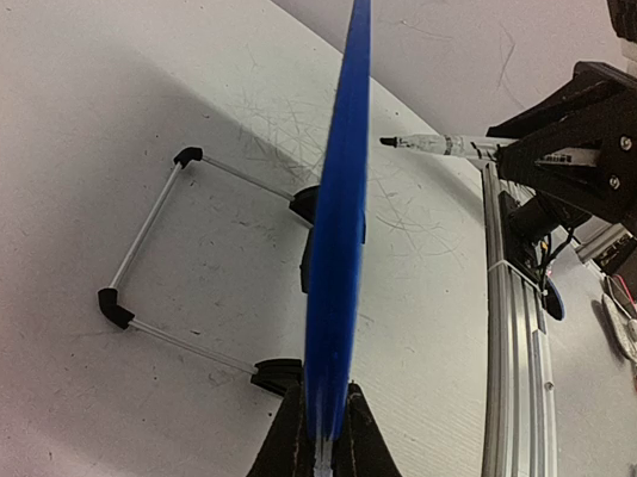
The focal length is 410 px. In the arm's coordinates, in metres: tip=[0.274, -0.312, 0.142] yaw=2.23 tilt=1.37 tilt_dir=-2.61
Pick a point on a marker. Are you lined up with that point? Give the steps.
Marker: pixel (458, 146)
Going straight down, the gripper lands at: (183, 467)
Gap right in the picture: about 0.041 m
Gap up in the picture: about 0.102 m
Picture right, in the arm's axes = (cos(yaw), sin(yaw)) = (cos(2.23), sin(2.23)) = (-0.612, 0.790)
Picture up, in the arm's axes = (-sin(yaw), cos(yaw)) = (-0.790, -0.612)
Move = gap right * picture right + gap up * picture up = 0.041 * (-0.612, 0.790) + 0.102 * (-0.790, -0.612) = (-0.106, -0.030) m
Target = tip + move = (0.274, -0.312) + (-0.106, -0.030) = (0.168, -0.342) m
Distance to move = sqrt((-0.106)^2 + (-0.030)^2) = 0.110 m
Lined up (within 0.02 m)? 0.110 >= 0.02, so no
